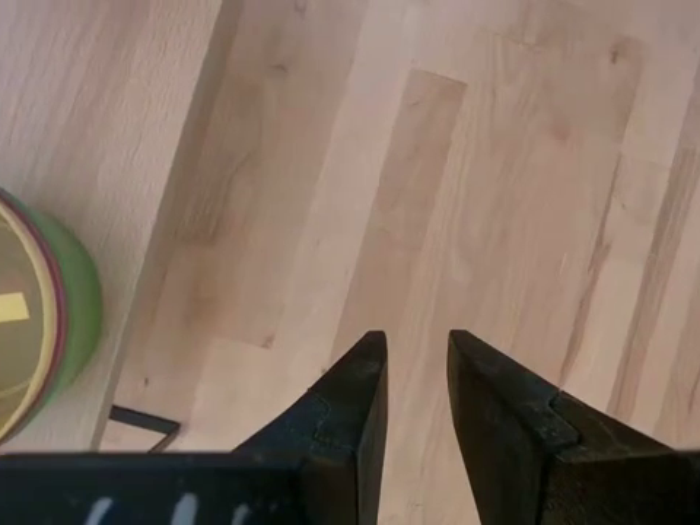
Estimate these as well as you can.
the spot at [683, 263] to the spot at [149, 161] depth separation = 15 centimetres.
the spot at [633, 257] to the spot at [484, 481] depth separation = 30 centimetres.
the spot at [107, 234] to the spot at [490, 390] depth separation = 16 centimetres.
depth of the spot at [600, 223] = 38 centimetres.
